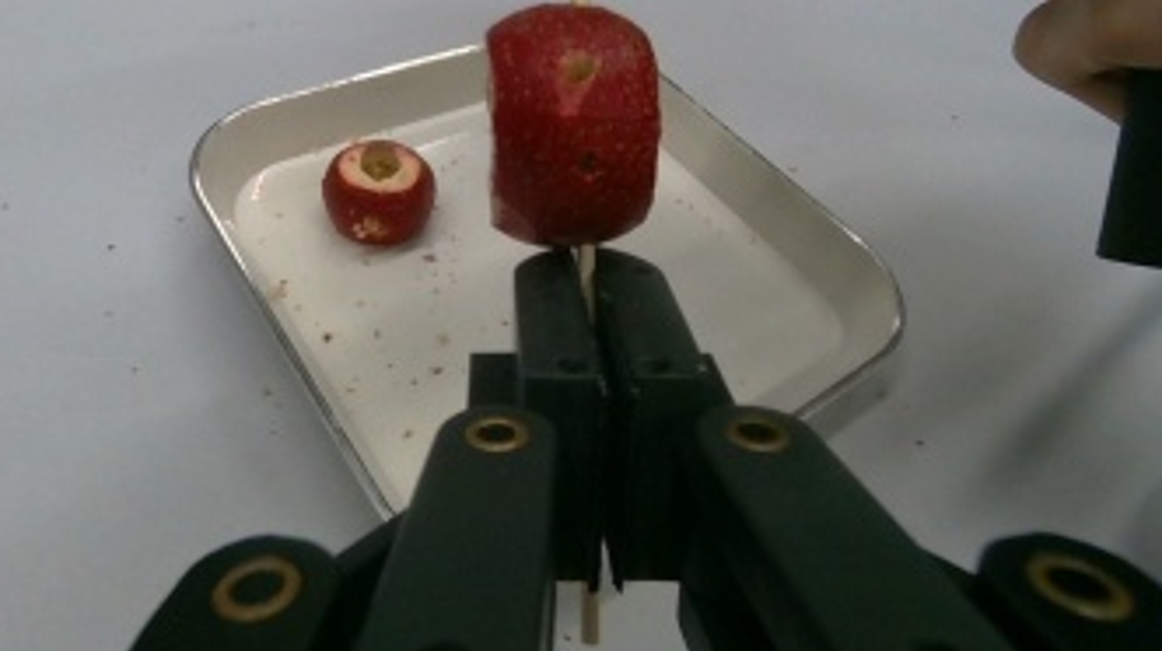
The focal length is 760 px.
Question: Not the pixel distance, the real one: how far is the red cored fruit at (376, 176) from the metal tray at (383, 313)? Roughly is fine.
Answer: As the crow flies, the red cored fruit at (376, 176) to the metal tray at (383, 313) is 37 mm.

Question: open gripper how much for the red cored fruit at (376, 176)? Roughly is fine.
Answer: The red cored fruit at (376, 176) has a width of 28 mm.

